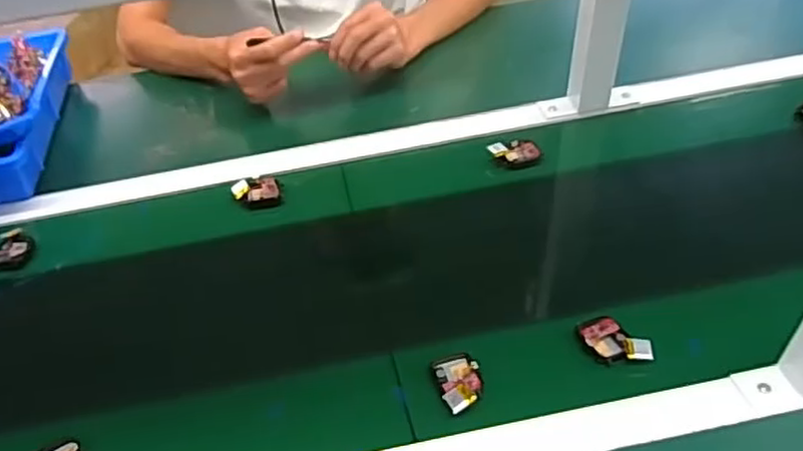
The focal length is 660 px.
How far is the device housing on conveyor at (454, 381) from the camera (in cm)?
55.7
